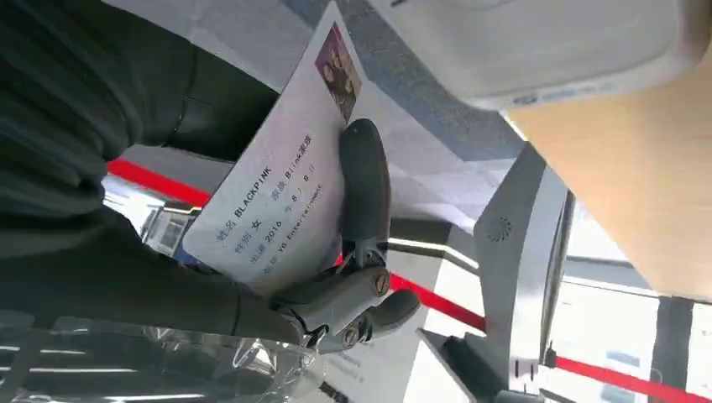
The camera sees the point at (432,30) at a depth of 12.5 cm.
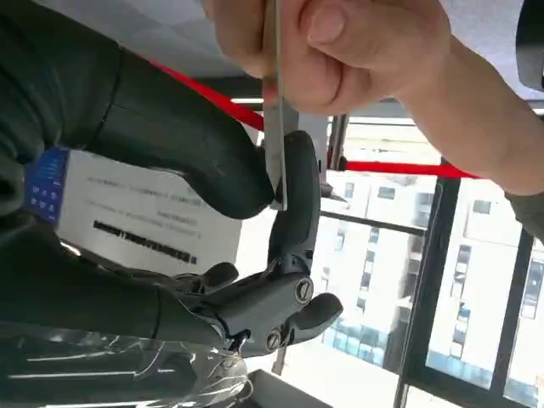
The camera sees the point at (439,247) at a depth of 327.7 cm.
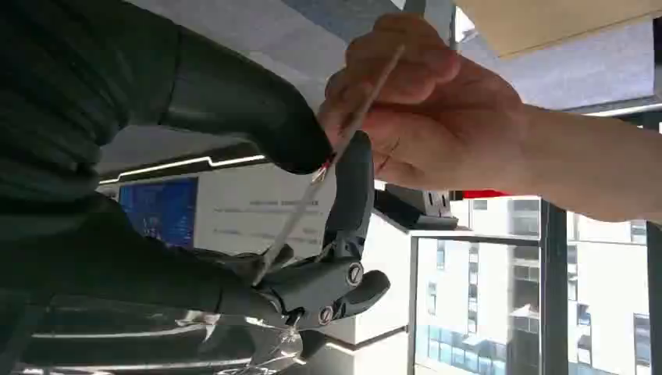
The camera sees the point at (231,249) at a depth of 468.4 cm.
